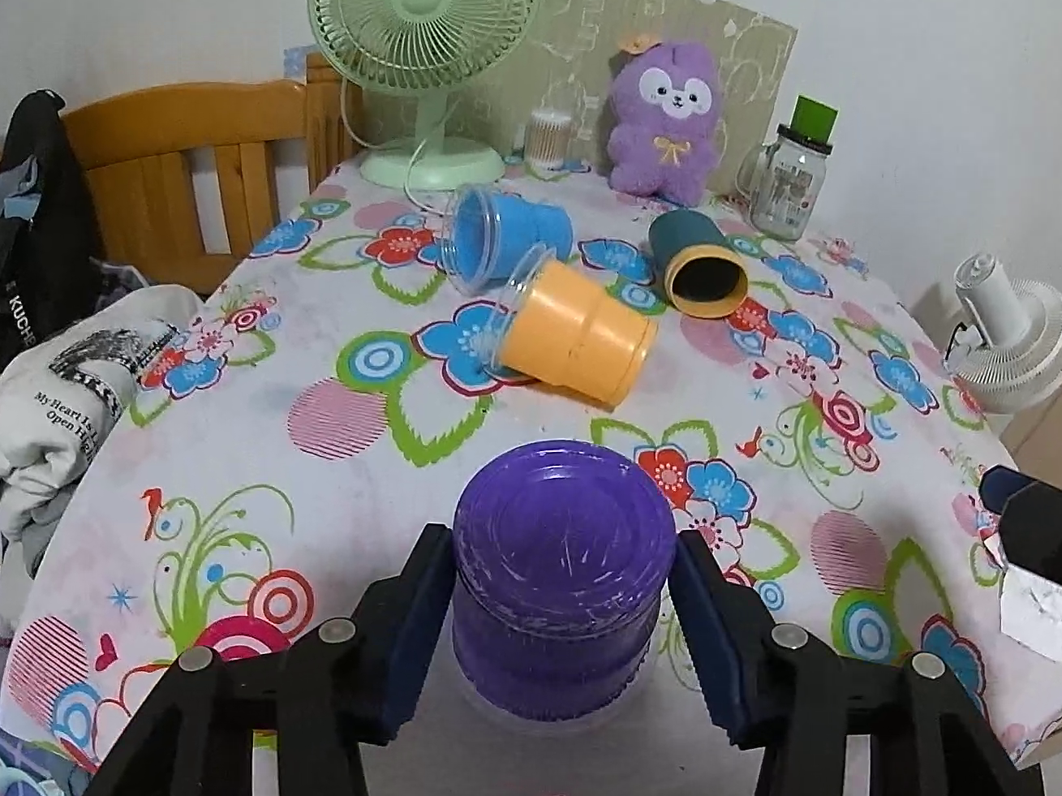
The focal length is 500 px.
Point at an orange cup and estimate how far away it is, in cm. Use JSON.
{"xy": [578, 344], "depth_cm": 25.3}
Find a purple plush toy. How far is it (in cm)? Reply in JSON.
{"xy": [664, 121], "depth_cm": 50.8}
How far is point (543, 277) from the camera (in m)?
0.251
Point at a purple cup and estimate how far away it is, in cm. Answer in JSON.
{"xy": [564, 575], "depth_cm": 10.3}
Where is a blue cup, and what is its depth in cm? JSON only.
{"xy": [501, 234], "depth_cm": 31.7}
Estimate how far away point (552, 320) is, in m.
0.250
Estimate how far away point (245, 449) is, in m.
0.223
